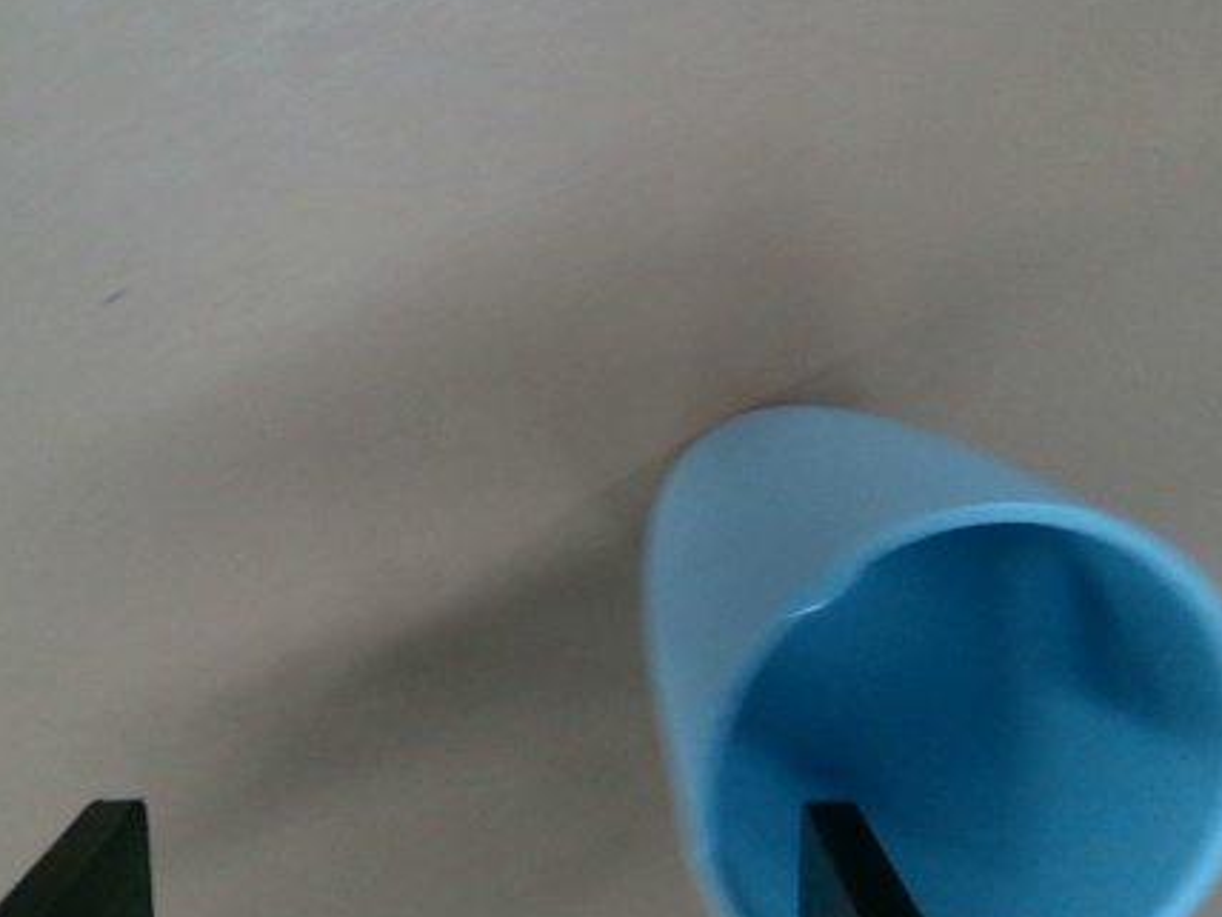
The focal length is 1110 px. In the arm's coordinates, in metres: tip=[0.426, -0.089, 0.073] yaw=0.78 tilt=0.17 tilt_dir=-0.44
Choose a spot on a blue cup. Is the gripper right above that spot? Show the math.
Blue cup: at (895, 624)
Going straight down, the gripper lands at: (475, 602)
Offset right in the image ≈ 0.087 m
Offset up in the image ≈ -0.002 m
Image right, in the arm's axes = (cos(yaw), sin(yaw)) = (cos(0.78), sin(0.78)) = (0.711, 0.703)
Image up, in the arm's axes = (-sin(yaw), cos(yaw)) = (-0.703, 0.711)
Move = offset right · image right + offset up · image up = 0.087 · (0.711, 0.703) + (-0.002) · (-0.703, 0.711) = (0.063, 0.060) m
Goal = tip + move = (0.426, -0.089) + (0.063, 0.060) = (0.489, -0.029) m
Distance to move = √(0.063² + 0.060²) = 0.087 m
Lined up (within 0.02 m)? 0.087 ≥ 0.02, so no
